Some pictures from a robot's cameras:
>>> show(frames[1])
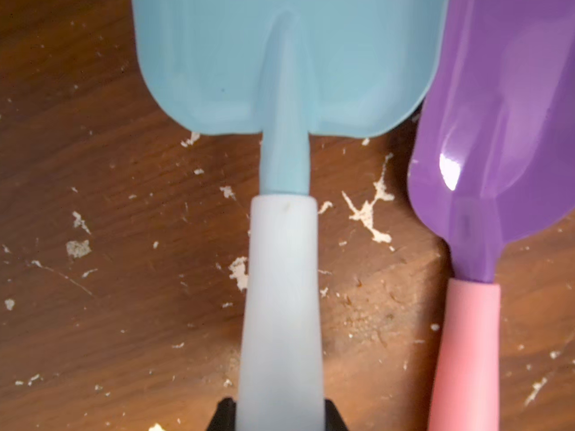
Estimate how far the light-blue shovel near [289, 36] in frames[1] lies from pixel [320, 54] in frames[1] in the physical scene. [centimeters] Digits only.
1.3

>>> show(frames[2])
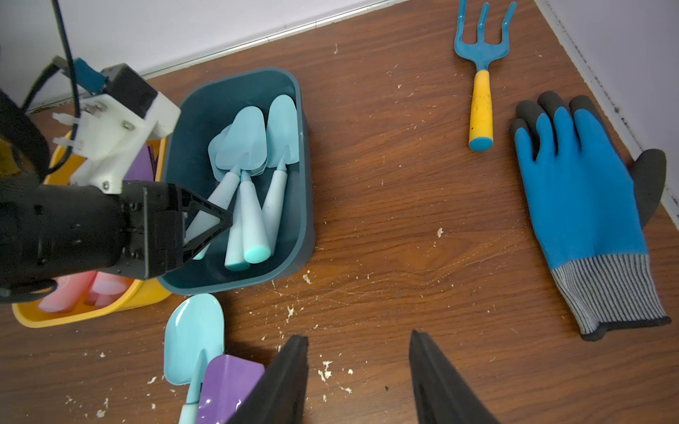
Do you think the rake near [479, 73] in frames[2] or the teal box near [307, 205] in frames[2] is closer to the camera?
teal box

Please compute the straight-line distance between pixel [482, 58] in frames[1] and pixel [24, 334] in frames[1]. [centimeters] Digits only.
21.1

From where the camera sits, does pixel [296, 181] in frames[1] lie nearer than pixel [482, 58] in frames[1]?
yes

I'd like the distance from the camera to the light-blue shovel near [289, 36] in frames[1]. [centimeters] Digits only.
10.5

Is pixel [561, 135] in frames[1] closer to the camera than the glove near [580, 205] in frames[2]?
yes

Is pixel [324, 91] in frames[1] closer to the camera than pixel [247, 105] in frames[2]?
yes

